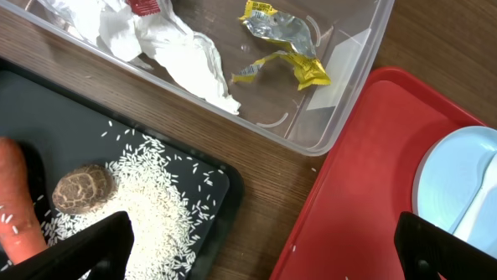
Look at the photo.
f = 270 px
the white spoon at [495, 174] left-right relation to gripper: Right.
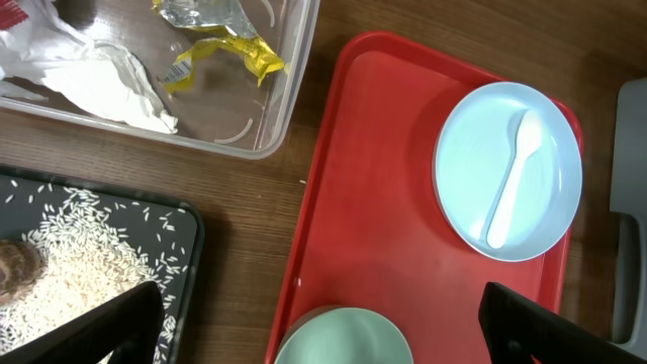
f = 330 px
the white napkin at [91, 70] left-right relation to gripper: Left.
